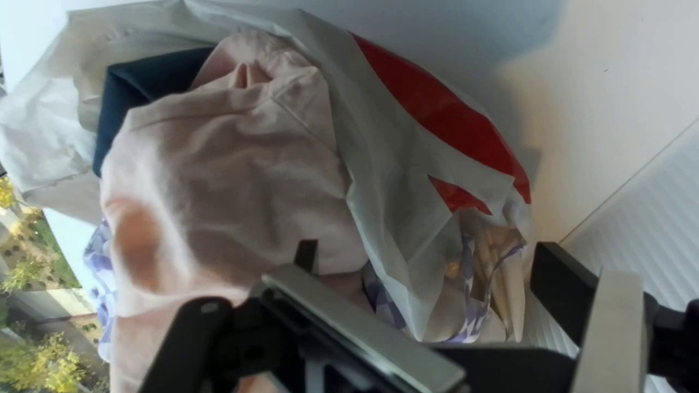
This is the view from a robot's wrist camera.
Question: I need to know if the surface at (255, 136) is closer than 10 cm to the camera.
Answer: no

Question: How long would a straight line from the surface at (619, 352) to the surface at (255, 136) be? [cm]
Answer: about 13.8 cm

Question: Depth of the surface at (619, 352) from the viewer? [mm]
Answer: about 84 mm

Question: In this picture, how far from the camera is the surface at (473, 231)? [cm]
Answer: about 24.8 cm

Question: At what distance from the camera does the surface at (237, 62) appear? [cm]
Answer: about 17.2 cm

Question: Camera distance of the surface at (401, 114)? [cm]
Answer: about 20.8 cm

